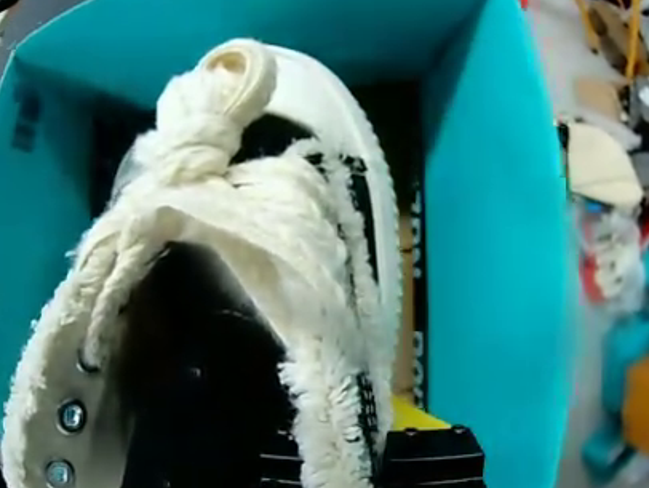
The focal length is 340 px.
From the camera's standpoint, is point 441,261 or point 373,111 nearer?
point 441,261

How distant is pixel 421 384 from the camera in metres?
0.224

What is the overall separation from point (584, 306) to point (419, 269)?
1144 millimetres

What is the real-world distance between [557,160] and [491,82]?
0.060 metres

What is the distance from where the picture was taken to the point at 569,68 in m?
1.029

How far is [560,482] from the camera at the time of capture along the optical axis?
3.009ft

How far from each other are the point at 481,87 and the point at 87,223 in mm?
276

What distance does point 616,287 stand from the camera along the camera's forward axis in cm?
87.1

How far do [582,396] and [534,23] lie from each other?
1617 mm

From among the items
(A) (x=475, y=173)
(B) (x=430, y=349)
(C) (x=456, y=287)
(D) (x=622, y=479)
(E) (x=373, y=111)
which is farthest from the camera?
(D) (x=622, y=479)

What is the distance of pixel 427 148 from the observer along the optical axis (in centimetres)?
22.0

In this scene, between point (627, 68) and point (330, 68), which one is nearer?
point (330, 68)

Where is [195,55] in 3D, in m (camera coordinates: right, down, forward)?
(-0.089, -0.125, 0.189)

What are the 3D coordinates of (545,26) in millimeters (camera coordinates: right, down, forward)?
(929, -1025, 1052)

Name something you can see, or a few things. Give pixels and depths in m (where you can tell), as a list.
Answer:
- shoebox walls [502,266]: 0.143 m
- sneaker [246,312]

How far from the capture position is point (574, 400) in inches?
37.45

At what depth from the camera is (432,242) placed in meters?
0.216

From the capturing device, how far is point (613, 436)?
849mm
